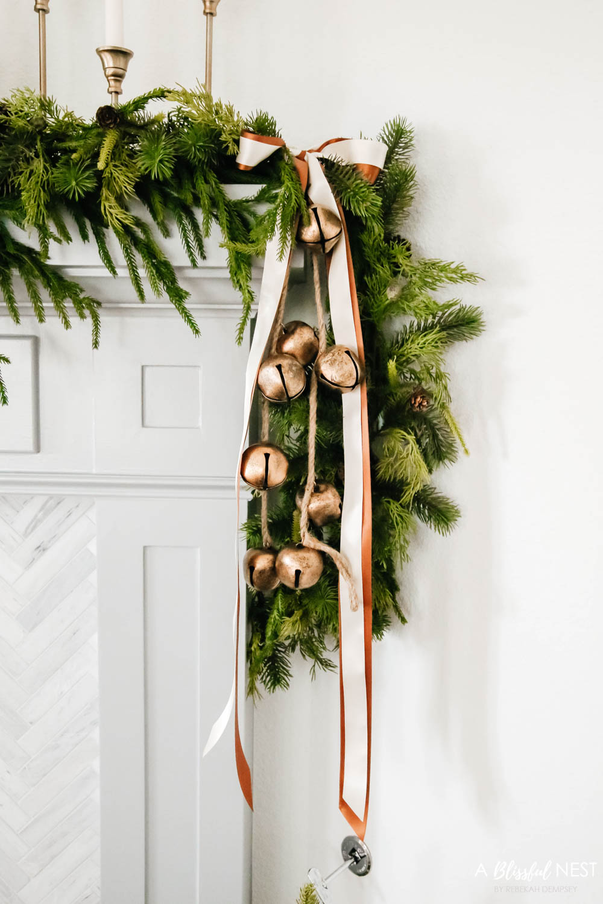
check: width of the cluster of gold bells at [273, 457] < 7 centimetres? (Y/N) N
